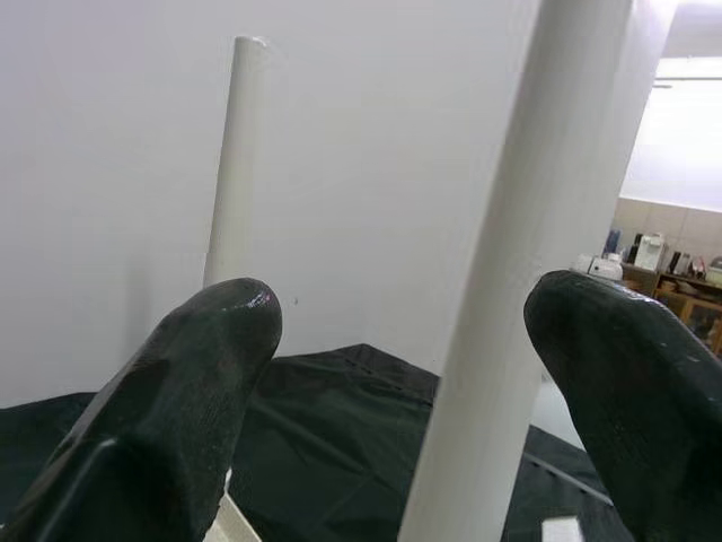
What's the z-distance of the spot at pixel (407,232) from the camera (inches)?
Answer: 33.4 inches from the camera.
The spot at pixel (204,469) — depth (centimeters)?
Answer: 6.5 centimeters, roughly.
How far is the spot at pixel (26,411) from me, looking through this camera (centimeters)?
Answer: Roughly 46.2 centimeters.
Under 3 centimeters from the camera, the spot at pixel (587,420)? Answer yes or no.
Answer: No.
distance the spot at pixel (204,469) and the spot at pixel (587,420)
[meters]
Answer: Roughly 0.063 meters.
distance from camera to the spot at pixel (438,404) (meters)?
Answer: It's 0.167 meters away.
